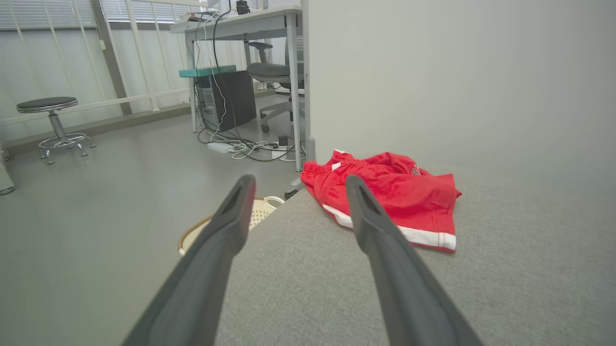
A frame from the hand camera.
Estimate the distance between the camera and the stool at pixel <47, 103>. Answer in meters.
about 1.57 m
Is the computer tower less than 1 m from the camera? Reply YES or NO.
NO
